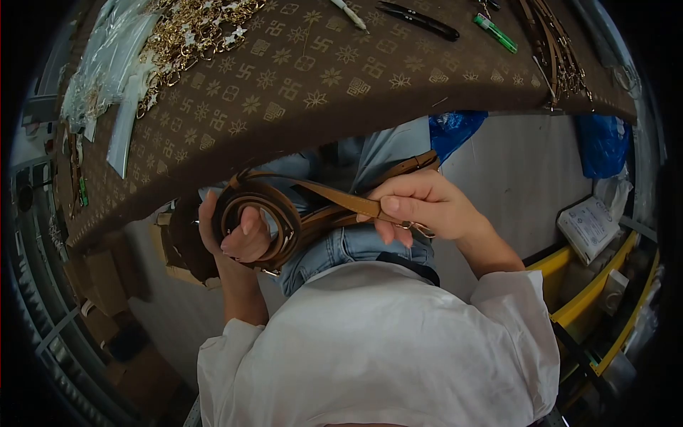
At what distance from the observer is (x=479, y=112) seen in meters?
0.672

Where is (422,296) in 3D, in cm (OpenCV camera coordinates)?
(8.1, 8.2, 19.5)

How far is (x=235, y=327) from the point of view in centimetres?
24.3

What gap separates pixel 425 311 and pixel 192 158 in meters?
0.324

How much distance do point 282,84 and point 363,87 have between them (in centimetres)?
8.8

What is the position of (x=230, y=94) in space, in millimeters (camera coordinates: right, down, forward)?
(-129, -141, 205)

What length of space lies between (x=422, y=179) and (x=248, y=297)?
0.866 ft

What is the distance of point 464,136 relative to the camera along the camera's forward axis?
2.426 feet

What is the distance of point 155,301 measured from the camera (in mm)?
1052

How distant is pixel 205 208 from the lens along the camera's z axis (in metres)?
0.172

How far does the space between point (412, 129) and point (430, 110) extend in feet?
0.446

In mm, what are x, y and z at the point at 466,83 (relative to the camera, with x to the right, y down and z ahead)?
(148, -154, 192)

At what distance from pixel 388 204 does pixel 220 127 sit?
0.685ft

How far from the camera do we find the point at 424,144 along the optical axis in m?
0.394

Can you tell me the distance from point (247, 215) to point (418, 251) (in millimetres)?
303

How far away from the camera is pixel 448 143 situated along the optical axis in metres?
0.785

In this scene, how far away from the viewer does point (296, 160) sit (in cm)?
66.1

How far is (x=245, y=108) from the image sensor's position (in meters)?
0.210
